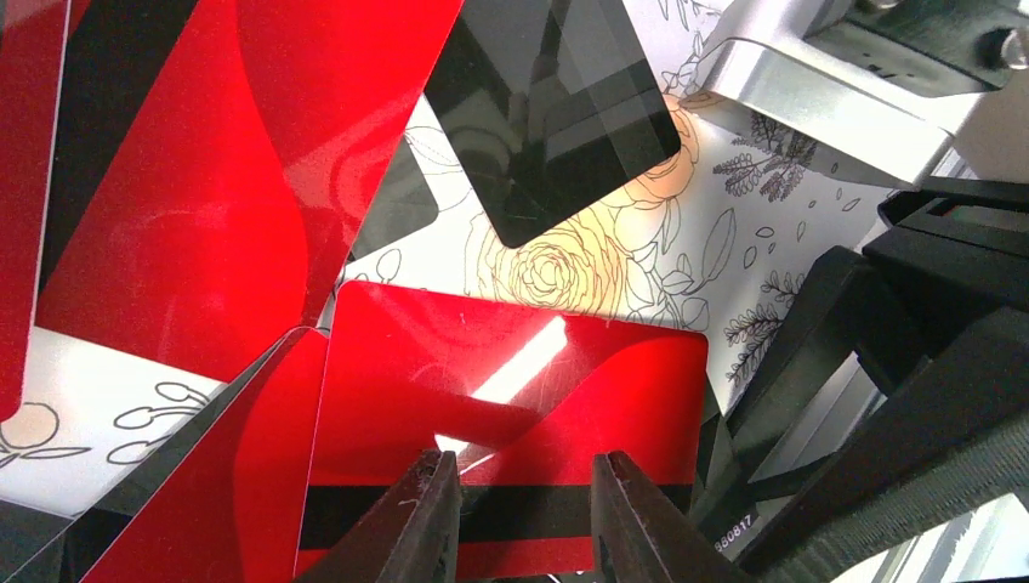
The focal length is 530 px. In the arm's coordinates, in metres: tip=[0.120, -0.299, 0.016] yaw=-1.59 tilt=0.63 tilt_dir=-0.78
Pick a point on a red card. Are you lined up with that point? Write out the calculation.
Red card: at (510, 364)
Where the gripper would land if lowered vertically: (505, 464)
Offset right in the picture ≈ 0.002 m
Offset up in the picture ≈ 0.019 m
Picture right, in the arm's axes = (cos(yaw), sin(yaw)) = (cos(-1.59), sin(-1.59)) = (-0.019, -1.000)
Picture up, in the arm's axes = (-sin(yaw), cos(yaw)) = (1.000, -0.019)
Move = offset right × picture right + offset up × picture up = 0.002 × (-0.019, -1.000) + 0.019 × (1.000, -0.019) = (0.019, -0.002) m
New position = tip + move = (0.120, -0.299) + (0.019, -0.002) = (0.139, -0.301) m
Length of the move = √(0.019² + (-0.002)²) = 0.019 m
Lined up (within 0.02 m)? 0.019 < 0.02, so yes
